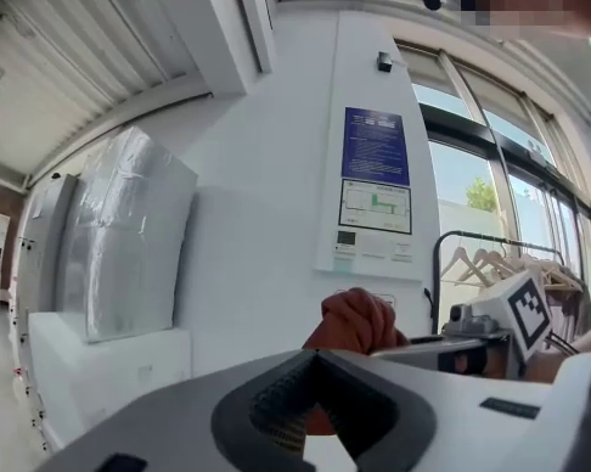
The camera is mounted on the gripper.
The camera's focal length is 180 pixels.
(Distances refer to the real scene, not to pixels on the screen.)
* **distance between the point at (395, 130) and the point at (350, 243):** 65.2 cm
* **the point at (395, 130) camera depth:** 79.7 cm
* **depth at the point at (255, 331):** 65.5 cm
* **the point at (367, 237)-the point at (336, 156) closer to camera:** the point at (367, 237)
* **camera proximity the point at (201, 203) vs the point at (302, 268):** the point at (302, 268)
* **the point at (350, 243) distance to camera:** 65.8 cm
